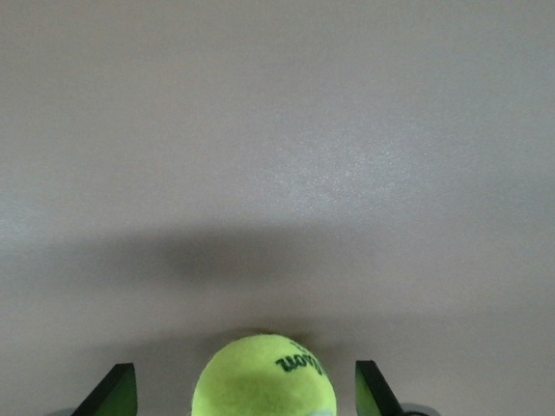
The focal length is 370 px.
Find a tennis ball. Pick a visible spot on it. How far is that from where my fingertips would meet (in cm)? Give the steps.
Where the fingertips would meet: pixel (246, 369), depth ≈ 16.4 cm
Tennis ball: pixel (264, 402), depth ≈ 14.4 cm
Ahead = object depth − fingertip depth = 14.4 − 16.4 = -2.0 cm
Right of the fingertips ≈ 0.9 cm
Down from the fingertips ≈ 0.6 cm
Straight-line distance = √(ahead² + right² + down²) = √((-2.0)² + 0.9² + 0.6²) = 2.3 cm
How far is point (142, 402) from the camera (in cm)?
20.6
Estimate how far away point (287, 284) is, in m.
0.201
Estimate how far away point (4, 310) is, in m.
0.204
